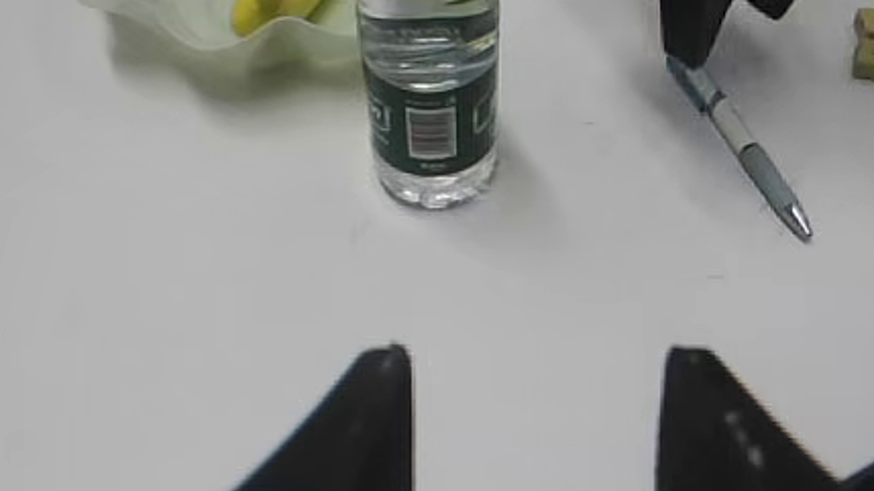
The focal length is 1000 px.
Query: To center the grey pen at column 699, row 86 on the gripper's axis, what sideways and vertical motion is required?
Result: 91 mm right, 81 mm down
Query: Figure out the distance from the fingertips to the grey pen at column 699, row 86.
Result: Approx. 404 mm
